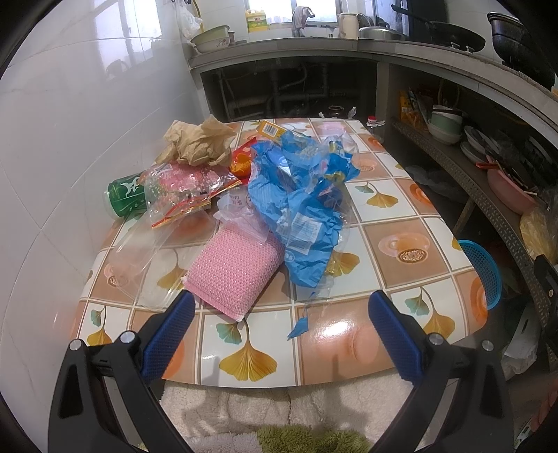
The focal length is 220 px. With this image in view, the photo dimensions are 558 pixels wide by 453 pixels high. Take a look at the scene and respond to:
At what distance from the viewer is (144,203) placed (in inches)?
13.81

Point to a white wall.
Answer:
(70, 139)

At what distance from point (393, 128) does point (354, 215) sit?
981 mm

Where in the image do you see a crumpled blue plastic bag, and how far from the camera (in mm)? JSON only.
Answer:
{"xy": [300, 195], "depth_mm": 182}

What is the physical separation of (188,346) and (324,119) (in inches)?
23.65

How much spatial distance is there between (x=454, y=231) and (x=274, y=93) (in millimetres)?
1334

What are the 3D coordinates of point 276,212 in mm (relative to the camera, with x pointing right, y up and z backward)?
(-2, 22, -205)

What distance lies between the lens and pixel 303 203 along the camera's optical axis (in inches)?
6.99

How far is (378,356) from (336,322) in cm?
5.4

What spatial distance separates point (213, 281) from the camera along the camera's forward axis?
198 millimetres

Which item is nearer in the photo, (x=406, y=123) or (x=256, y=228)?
(x=256, y=228)

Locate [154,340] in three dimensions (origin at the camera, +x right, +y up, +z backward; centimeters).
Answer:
(-4.7, -4.0, -6.4)

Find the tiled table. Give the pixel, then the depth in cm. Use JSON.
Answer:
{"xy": [401, 244], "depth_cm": 23.0}

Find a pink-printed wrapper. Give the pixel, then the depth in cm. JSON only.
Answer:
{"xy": [181, 181], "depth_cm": 25.7}

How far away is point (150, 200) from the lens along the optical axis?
0.246 metres

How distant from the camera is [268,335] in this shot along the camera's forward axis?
0.599 ft

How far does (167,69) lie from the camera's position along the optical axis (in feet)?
1.893

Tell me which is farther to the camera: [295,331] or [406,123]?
[406,123]

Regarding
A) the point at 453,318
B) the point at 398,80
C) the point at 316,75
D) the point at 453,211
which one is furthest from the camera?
the point at 316,75

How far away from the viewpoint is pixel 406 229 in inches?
9.57

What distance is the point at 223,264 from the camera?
20.7 cm

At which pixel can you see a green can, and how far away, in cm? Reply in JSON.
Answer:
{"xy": [126, 199], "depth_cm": 29.7}

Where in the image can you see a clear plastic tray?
(140, 265)
